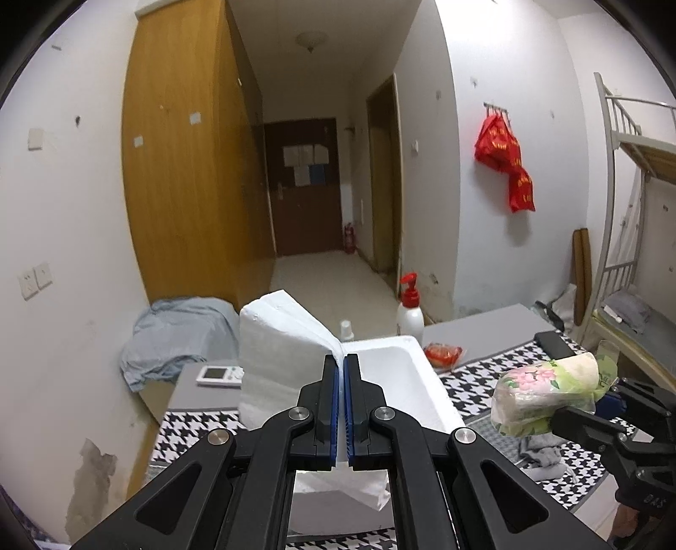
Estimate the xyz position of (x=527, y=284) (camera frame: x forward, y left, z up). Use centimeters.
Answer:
(159.0, -141.2, 7.6)

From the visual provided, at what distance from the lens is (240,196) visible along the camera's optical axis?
66.48 inches

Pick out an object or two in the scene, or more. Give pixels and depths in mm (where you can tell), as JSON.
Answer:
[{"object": "grey rag", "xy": [541, 453]}, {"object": "white soft tissue pack", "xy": [287, 339], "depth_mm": 126}, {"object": "white remote", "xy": [220, 375], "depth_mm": 464}, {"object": "open white foam box", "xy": [402, 372], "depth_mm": 285}]

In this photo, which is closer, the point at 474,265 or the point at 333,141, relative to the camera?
the point at 474,265

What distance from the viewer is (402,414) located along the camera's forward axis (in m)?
0.077

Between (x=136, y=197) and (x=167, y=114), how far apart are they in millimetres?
489

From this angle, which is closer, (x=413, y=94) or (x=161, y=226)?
(x=161, y=226)

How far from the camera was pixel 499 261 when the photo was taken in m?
1.461

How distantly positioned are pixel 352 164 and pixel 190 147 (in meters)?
2.706

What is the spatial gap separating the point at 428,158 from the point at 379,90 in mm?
1133

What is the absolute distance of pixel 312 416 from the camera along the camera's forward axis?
78 mm

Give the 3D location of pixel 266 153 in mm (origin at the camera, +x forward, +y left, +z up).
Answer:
(3248, 1050, 2022)

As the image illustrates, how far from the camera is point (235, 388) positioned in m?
0.453

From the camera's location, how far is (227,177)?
1312 mm

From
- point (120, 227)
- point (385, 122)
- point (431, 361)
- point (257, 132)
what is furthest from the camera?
point (257, 132)

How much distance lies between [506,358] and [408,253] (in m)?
1.695

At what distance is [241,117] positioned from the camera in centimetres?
162.4

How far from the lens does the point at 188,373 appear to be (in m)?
0.488
